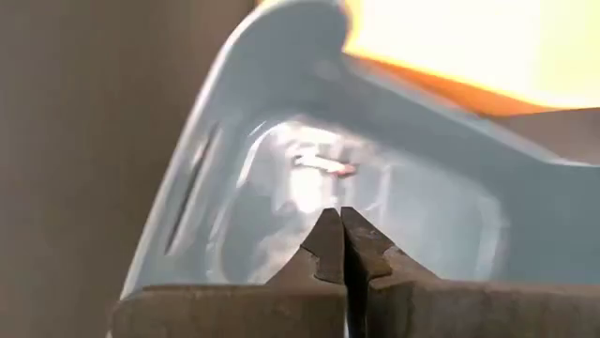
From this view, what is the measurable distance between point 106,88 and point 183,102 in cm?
4.8

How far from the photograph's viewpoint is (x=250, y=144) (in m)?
0.196

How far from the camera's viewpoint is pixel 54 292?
0.600 ft

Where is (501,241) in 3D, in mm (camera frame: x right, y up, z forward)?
(159, -57, 239)

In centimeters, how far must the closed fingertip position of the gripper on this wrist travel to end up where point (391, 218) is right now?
11.9

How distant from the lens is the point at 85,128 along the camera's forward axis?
0.627 feet

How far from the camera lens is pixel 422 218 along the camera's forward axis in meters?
0.223

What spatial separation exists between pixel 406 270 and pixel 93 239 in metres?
0.200

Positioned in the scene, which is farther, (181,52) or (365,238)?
(181,52)

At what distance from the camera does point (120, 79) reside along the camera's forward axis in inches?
7.76

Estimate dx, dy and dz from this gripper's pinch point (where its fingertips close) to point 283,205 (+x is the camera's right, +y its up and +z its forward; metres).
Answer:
(-0.022, -0.004, 0.091)

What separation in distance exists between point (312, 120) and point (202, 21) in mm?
104

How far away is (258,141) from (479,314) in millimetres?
174

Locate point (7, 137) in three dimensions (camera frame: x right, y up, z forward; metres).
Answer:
(-0.177, 0.020, 0.181)

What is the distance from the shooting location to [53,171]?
18.6 centimetres

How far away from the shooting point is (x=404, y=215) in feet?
0.714

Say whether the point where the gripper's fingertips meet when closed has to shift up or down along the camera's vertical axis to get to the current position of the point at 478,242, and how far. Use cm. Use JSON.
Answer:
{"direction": "down", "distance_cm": 3.8}

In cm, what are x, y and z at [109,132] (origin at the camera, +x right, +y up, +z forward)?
(-12.4, 2.4, 19.4)

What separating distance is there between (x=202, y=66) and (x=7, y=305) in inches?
7.34

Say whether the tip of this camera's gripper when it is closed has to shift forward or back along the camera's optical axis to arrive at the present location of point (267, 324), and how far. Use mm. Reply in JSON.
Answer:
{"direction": "back", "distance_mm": 75}

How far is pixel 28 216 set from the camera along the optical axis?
18.2cm

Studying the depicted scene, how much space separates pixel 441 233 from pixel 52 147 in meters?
0.270

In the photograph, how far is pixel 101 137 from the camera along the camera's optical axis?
0.193 meters

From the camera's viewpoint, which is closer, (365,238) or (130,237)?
(365,238)
